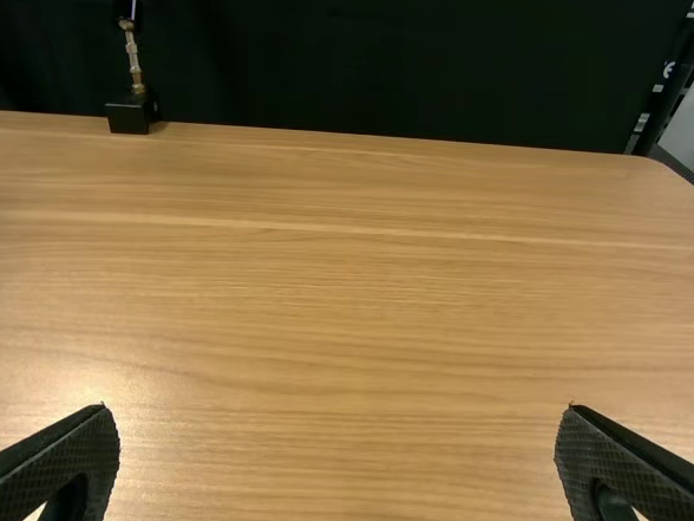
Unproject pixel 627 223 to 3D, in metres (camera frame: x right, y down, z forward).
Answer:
(0.290, -0.038, 0.478)

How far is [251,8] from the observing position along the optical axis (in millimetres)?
689

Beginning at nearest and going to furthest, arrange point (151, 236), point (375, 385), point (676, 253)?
point (375, 385), point (151, 236), point (676, 253)

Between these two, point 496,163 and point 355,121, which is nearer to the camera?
point 496,163

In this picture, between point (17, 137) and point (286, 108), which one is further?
point (286, 108)

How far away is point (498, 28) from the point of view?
2.366 feet

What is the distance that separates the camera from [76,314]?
0.304 metres

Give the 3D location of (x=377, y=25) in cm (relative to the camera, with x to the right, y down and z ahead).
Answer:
(4.6, -36.4, 71.0)

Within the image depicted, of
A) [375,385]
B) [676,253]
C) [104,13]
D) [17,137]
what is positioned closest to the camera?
[375,385]

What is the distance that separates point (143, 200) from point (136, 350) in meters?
0.193

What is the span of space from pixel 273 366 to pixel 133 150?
35.4 centimetres

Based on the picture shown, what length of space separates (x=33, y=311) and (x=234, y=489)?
0.633 feet

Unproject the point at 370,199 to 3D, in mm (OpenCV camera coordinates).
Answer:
(23, -62, 468)

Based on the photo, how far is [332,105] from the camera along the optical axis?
2.561 ft

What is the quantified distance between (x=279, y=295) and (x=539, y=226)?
0.901 ft

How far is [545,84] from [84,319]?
0.777 meters

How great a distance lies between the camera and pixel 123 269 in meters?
0.345

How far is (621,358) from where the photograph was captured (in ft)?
1.051

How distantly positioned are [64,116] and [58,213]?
0.245 metres

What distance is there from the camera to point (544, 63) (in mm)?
757

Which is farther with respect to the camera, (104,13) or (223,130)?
(104,13)

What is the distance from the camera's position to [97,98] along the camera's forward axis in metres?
0.755

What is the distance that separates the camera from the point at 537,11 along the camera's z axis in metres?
0.710
